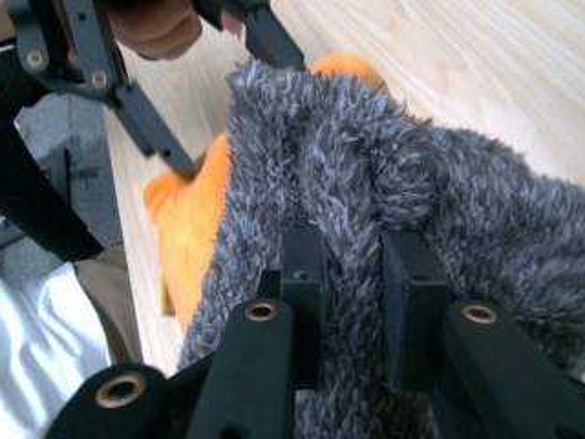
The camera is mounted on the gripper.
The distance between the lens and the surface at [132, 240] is 269 mm.
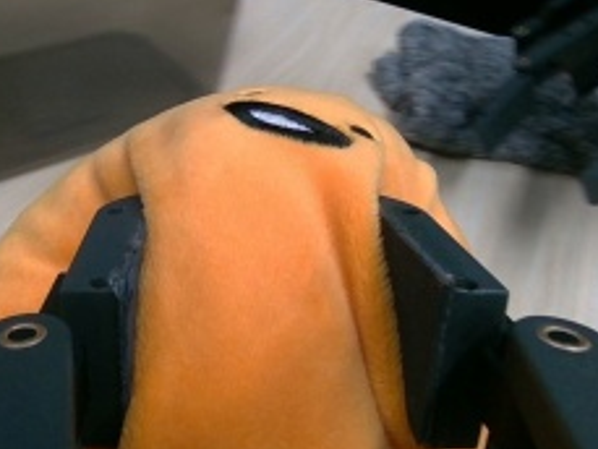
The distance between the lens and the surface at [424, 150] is 372 mm.
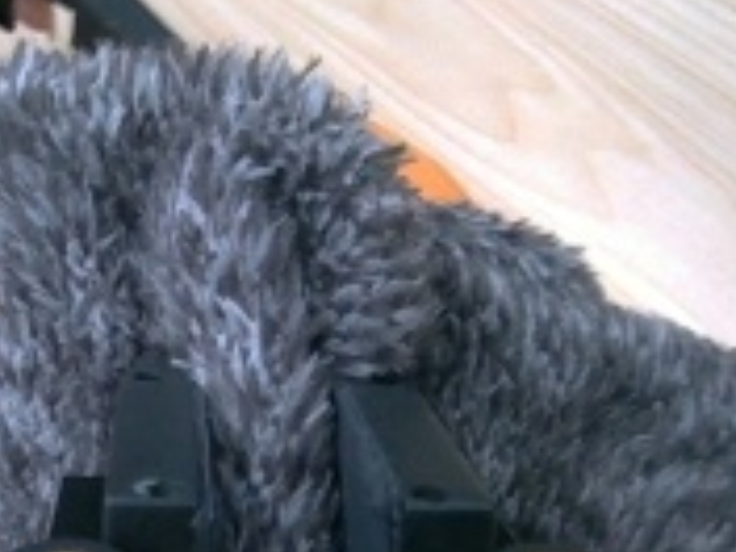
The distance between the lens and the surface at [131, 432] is 77 mm.
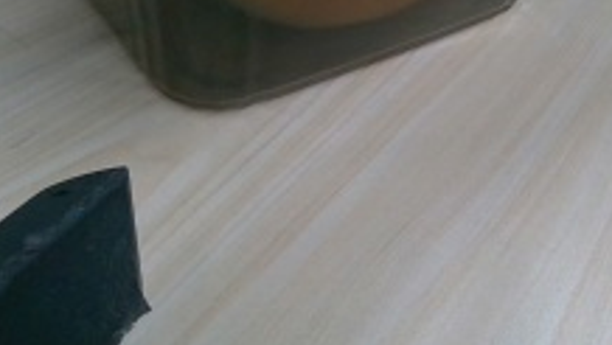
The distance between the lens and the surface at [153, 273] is 183 mm.
